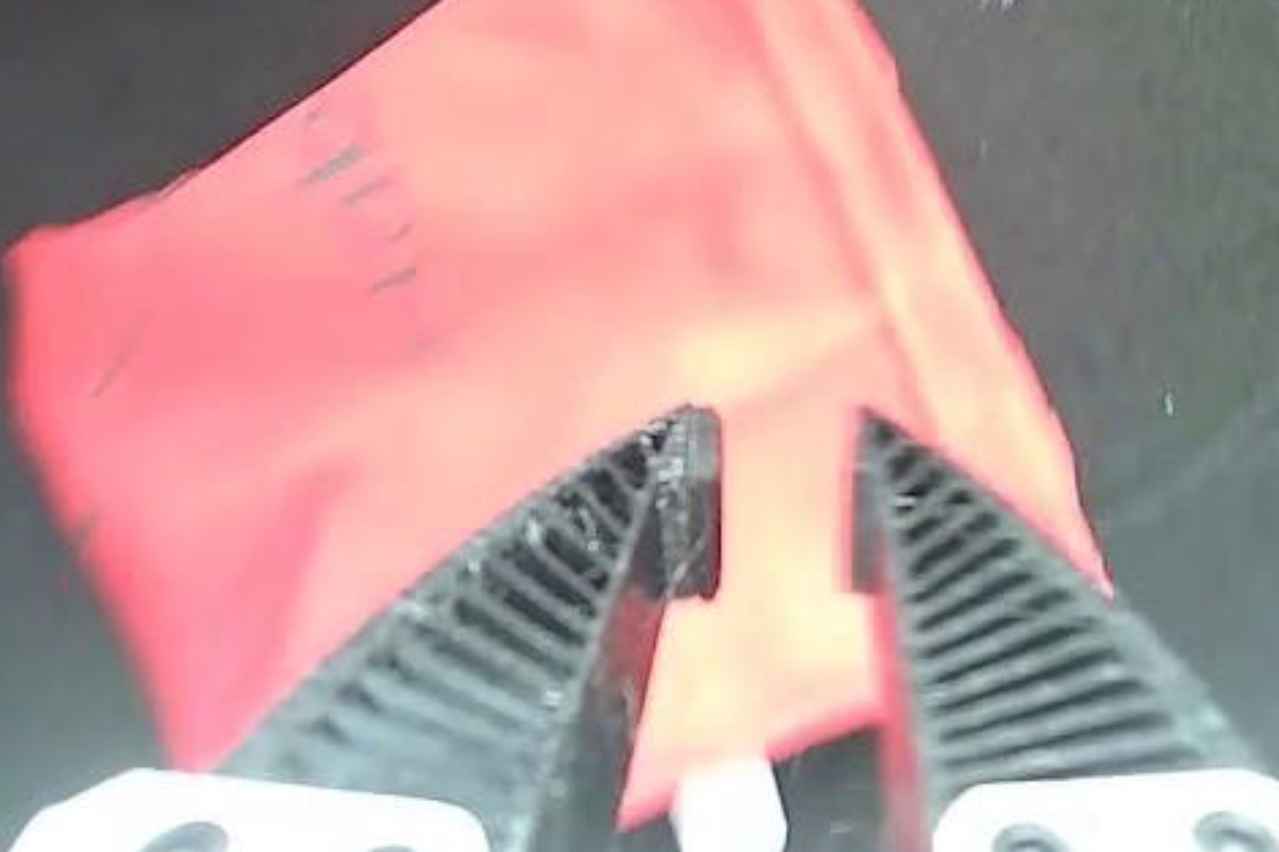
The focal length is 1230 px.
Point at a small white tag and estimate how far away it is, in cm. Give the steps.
Pixel: (733, 826)
Endpoints: (680, 844), (784, 811)
Apparent size = sqrt((784 - 680)^2 + (844 - 811)^2) = 109 px
True size: about 1.8 cm
Depth = focal length * true size / apparent size = 1230 * 1.8 / 109 = 20.3 cm
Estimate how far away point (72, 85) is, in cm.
24.8
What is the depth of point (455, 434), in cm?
21.0
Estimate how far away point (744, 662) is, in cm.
19.6
